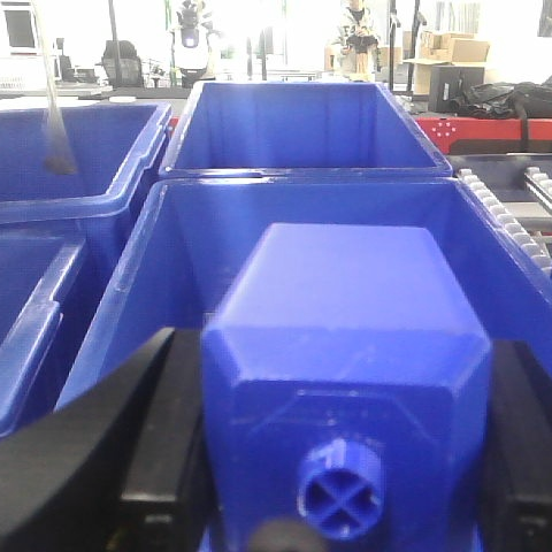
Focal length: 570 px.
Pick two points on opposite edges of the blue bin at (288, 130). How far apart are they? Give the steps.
True size ≈ 33.2 cm
Endpoints: (175, 130), (420, 130)
Size in pixels = 420 − 175 = 245 px
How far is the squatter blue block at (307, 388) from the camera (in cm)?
8.3
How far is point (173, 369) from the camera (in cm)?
9.9
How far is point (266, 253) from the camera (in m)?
0.110
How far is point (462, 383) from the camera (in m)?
0.078
